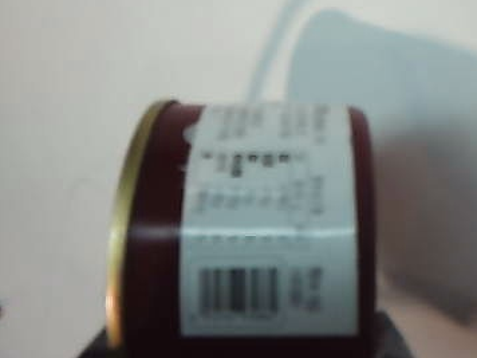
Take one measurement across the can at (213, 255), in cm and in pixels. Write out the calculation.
Actual size ≈ 3.7 cm
Edges: (109, 255), (374, 255)
Apparent size = 374 - 109 = 265 px
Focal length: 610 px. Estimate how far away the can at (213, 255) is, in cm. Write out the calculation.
Depth = focal length × actual size / apparent size = 610 × 3.7 / 265 = 8.5 cm
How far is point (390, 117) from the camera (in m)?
0.139
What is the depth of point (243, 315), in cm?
8.3
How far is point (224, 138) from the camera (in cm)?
9.4
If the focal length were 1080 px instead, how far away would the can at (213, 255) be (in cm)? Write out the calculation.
Depth = focal length × actual size / apparent size = 1080 × 3.7 / 265 = 15.1 cm
